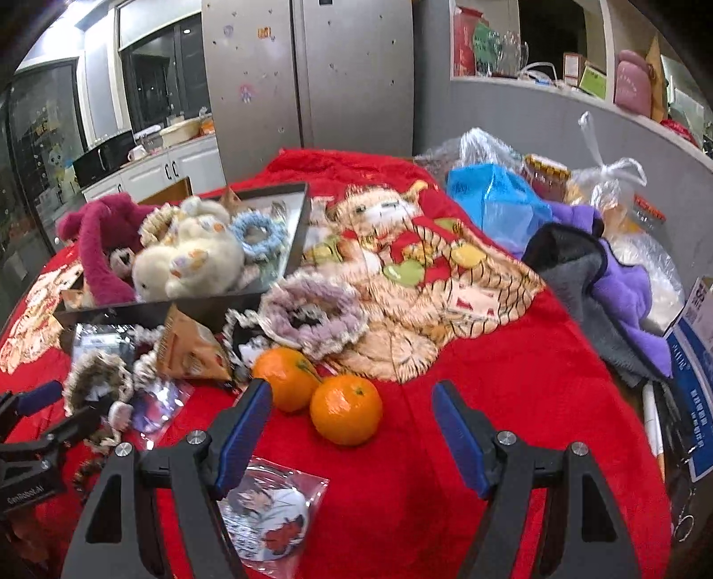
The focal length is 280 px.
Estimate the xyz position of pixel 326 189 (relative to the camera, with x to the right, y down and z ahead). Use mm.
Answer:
(-35, -170, 369)

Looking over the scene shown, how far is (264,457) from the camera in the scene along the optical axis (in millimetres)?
130

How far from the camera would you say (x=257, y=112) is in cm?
89.7

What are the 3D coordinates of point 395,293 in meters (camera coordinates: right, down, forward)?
(0.036, -0.012, 0.219)

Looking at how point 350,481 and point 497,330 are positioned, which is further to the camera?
point 497,330

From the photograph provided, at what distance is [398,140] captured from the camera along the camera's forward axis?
1.07 m

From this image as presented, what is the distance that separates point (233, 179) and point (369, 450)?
1304mm

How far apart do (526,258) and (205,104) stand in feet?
7.18

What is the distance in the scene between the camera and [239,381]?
16.5 cm

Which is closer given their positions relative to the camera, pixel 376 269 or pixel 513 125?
pixel 376 269

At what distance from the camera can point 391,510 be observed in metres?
0.11

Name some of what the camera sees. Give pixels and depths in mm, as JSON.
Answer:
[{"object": "red cloth", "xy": [512, 401], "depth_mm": 143}]

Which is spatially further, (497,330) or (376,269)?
(376,269)

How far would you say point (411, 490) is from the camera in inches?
4.50

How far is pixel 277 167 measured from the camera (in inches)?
17.98

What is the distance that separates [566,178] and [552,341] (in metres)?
0.21

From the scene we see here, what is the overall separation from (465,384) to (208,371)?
0.532 feet

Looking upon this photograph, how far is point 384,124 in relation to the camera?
101.0 centimetres
